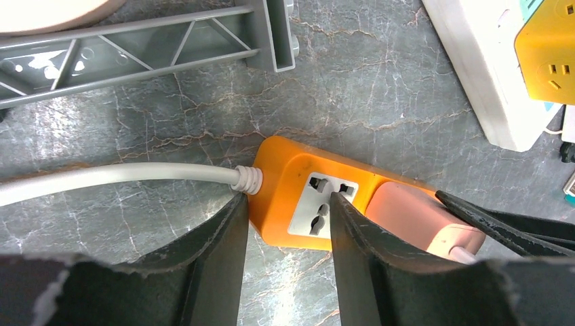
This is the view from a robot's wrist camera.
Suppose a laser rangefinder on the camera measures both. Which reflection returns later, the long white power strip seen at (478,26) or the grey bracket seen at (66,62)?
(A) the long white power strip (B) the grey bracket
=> (A) the long white power strip
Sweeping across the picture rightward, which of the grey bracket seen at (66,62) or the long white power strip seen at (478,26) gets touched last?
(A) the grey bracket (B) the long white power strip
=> (B) the long white power strip
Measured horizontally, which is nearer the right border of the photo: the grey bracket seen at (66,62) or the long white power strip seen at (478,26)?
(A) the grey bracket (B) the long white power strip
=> (B) the long white power strip
